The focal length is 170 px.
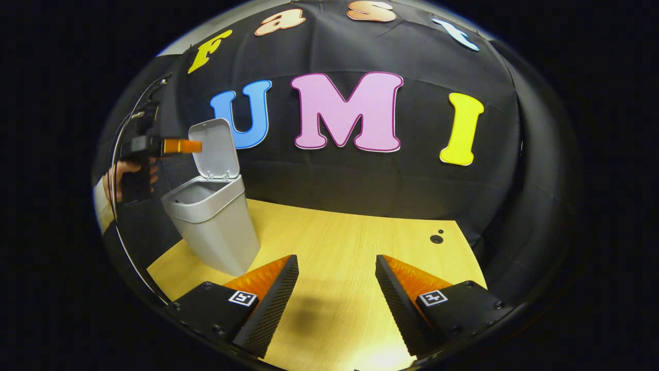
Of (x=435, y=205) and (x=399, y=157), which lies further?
(x=435, y=205)

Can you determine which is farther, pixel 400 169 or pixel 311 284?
pixel 400 169

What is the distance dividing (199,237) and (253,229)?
19.3 centimetres

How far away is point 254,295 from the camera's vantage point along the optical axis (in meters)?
0.068

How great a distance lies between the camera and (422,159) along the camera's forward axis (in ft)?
1.558

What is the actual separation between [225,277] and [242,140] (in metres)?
0.579

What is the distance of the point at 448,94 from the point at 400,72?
0.164m

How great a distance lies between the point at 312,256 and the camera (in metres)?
0.483

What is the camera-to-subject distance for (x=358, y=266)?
441 mm

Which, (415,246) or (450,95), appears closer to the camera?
(450,95)

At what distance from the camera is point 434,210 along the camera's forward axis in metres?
0.587

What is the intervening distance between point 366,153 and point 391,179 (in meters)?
0.138

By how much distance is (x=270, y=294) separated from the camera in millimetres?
78

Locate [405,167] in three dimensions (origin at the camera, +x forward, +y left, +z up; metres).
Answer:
(0.509, -0.246, 0.086)

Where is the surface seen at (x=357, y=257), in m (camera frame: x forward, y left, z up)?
(0.475, -0.080, -0.244)

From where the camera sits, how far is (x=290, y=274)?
4.61 inches

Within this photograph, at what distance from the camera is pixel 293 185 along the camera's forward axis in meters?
0.673

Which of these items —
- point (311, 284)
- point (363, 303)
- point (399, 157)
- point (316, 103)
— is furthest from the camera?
point (399, 157)

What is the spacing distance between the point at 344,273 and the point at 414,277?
38.0cm

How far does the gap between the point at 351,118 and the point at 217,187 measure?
19.38 inches

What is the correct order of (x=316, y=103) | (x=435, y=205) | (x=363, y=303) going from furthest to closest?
(x=435, y=205) → (x=316, y=103) → (x=363, y=303)

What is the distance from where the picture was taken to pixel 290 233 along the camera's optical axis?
59.2 centimetres

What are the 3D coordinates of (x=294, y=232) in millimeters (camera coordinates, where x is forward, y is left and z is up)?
(598, 145, -184)
